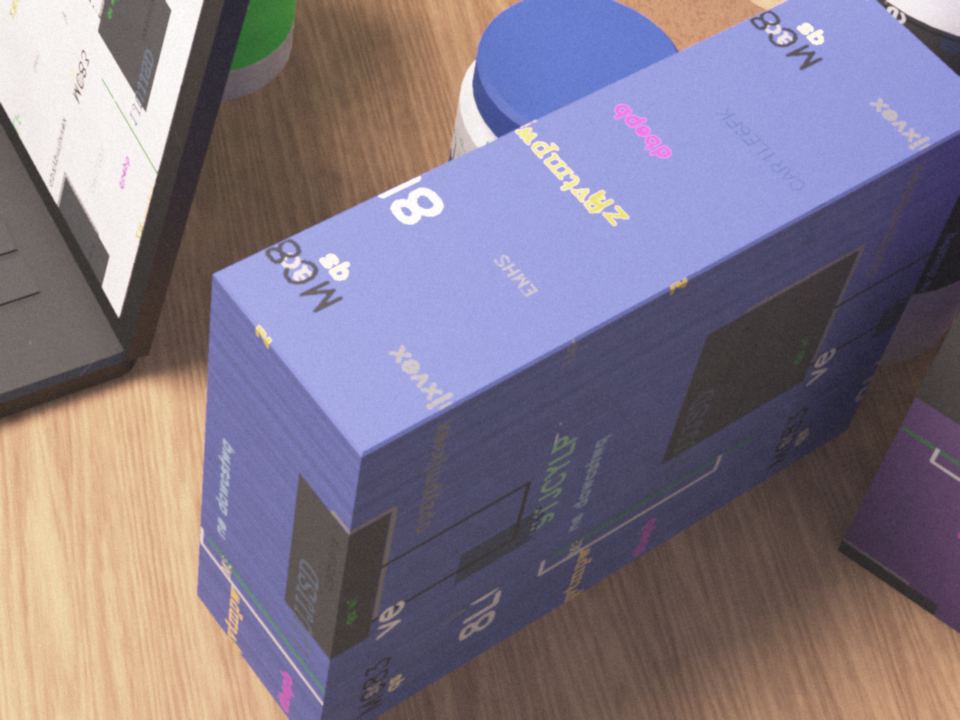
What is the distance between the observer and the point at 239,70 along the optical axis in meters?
0.748

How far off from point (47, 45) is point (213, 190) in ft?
0.280

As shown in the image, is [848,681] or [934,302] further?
[934,302]

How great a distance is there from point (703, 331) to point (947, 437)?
9.4 centimetres

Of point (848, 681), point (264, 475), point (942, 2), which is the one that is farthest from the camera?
point (848, 681)

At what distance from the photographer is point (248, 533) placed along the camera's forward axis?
0.575 m

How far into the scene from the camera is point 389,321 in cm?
51.2

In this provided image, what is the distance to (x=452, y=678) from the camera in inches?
24.92

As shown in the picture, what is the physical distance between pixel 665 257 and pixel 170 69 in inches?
6.30

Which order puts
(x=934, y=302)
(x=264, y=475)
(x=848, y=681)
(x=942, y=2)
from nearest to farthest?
1. (x=264, y=475)
2. (x=942, y=2)
3. (x=848, y=681)
4. (x=934, y=302)

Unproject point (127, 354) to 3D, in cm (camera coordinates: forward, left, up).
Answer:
(67.2, 11.1, 0.2)

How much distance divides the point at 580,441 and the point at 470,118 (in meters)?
0.122

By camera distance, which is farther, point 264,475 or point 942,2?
point 942,2

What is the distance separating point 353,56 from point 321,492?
298 millimetres

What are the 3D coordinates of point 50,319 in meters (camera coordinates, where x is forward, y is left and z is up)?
(0.677, 0.137, 0.013)

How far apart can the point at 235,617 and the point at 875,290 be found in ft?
0.688

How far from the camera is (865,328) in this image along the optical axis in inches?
25.34

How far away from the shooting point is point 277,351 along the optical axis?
50.3 cm

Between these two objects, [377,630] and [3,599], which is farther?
[3,599]

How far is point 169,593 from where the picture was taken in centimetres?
63.8

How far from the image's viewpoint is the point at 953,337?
0.585m

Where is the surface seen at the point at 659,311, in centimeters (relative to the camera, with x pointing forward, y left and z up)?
(53.6, -4.5, 1.2)

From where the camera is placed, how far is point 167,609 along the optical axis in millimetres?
634
